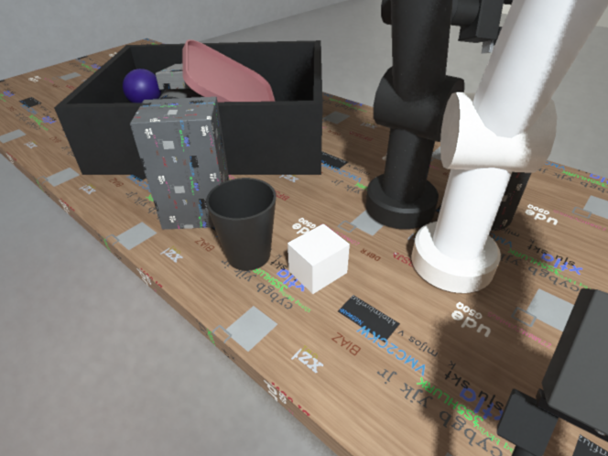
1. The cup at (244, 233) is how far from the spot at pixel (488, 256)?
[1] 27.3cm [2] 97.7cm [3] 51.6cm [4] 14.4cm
[1] 27.3cm
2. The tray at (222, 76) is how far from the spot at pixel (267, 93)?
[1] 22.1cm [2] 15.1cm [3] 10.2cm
[3] 10.2cm
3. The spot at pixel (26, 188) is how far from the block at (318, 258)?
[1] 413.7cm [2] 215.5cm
[2] 215.5cm
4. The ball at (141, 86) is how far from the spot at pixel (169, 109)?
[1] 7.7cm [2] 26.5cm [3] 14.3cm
[2] 26.5cm
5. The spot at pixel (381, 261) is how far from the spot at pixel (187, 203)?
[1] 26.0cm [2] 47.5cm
[1] 26.0cm
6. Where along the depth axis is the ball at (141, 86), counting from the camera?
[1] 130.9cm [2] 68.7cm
[2] 68.7cm
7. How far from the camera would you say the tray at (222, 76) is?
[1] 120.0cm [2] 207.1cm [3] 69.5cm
[3] 69.5cm
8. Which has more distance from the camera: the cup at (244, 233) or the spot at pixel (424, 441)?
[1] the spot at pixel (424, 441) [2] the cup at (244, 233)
[2] the cup at (244, 233)
